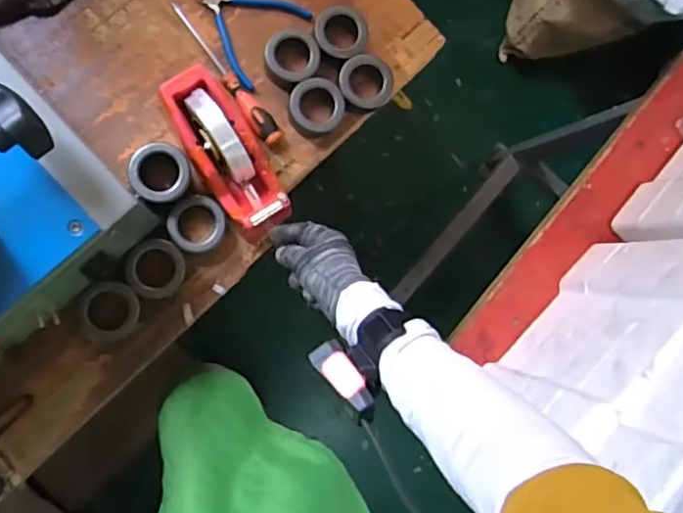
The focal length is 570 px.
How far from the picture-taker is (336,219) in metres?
1.379

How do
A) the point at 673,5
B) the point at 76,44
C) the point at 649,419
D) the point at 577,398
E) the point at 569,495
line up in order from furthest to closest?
1. the point at 673,5
2. the point at 76,44
3. the point at 577,398
4. the point at 649,419
5. the point at 569,495

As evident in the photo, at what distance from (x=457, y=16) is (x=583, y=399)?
118.4cm

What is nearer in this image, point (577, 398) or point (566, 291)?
point (577, 398)

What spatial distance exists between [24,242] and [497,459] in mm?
409

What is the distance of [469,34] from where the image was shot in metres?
1.459

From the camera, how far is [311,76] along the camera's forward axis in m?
0.690

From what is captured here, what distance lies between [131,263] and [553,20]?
45.41 inches

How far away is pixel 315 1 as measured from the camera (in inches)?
29.10

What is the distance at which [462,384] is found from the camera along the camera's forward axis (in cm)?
44.5

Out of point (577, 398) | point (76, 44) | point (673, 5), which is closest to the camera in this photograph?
point (577, 398)

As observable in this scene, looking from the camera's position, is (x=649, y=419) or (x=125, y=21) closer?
(x=649, y=419)

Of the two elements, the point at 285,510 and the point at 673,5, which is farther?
the point at 673,5

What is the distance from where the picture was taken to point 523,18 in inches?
53.22

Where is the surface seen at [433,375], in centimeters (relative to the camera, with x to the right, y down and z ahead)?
(6.8, 8.8, 45.7)

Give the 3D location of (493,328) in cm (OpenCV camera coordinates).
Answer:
(17.9, 8.3, 72.3)

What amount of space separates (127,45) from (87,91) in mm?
77

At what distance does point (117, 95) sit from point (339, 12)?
296mm

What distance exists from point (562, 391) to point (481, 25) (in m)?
1.128

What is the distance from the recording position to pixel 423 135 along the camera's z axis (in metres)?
1.438

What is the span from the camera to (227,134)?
59.0cm

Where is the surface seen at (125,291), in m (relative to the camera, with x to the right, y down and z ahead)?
(-0.247, 0.038, 0.638)

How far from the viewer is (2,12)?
2.067 feet
